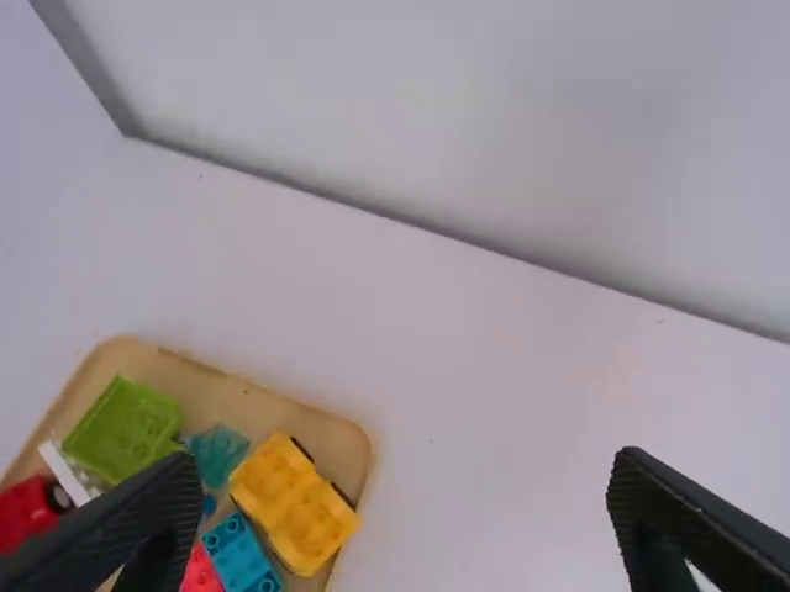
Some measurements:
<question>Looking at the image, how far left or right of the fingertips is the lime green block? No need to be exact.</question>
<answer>left by 21 cm</answer>
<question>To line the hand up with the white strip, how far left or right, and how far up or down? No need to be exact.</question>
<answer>left by 25 cm, down by 20 cm</answer>
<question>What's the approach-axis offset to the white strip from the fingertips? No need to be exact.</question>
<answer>19 cm</answer>
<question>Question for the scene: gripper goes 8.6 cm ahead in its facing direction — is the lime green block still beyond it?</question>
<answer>yes</answer>
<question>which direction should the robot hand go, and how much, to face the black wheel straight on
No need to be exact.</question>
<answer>left by 26 cm, down by 22 cm</answer>
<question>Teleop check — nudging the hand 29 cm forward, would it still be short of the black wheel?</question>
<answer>no</answer>
